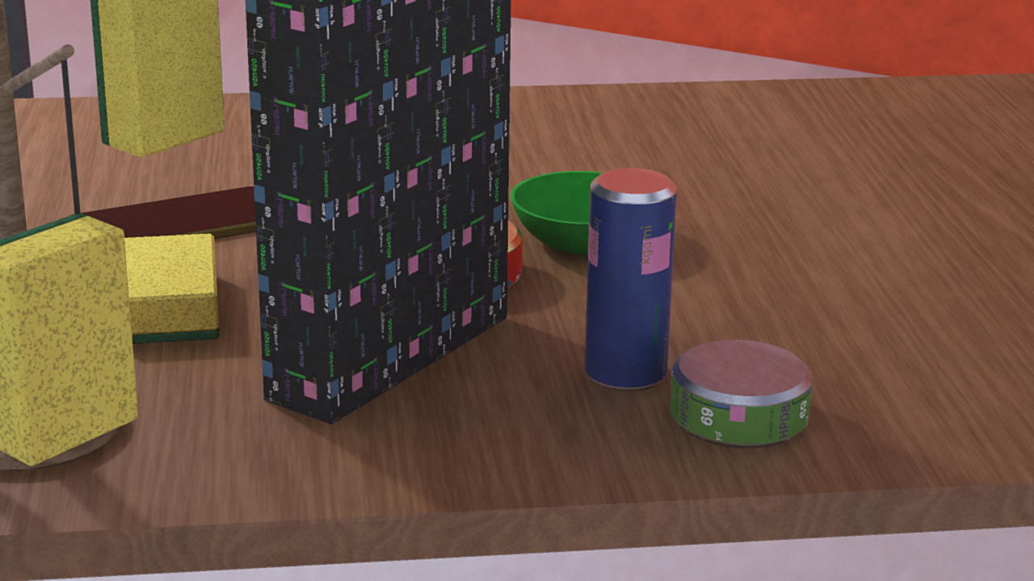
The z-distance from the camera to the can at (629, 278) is 1.15 meters.
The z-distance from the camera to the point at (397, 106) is 1.12 meters.
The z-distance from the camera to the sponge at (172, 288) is 1.24 meters.
